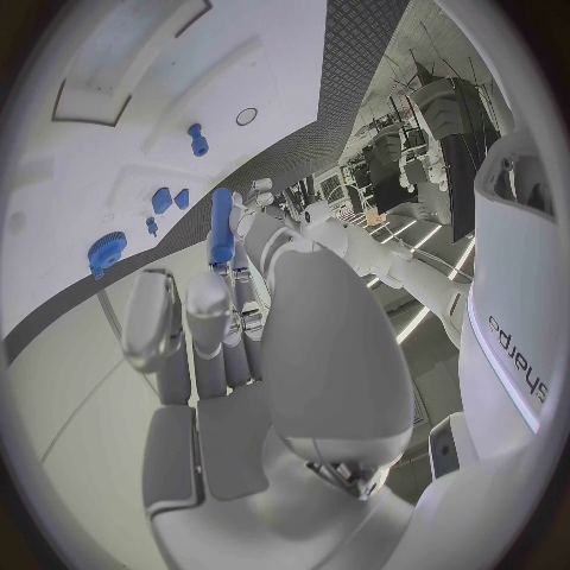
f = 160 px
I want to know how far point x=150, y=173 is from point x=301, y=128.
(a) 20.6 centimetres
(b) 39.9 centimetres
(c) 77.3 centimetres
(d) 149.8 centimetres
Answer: a
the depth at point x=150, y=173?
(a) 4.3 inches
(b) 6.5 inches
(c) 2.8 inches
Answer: a
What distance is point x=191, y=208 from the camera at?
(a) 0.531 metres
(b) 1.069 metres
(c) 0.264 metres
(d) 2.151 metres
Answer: c
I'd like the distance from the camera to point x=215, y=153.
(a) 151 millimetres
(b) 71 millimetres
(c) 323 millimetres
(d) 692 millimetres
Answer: a
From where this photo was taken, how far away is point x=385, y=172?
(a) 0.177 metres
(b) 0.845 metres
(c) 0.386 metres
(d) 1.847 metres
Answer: d
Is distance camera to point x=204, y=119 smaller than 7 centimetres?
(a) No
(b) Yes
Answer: a
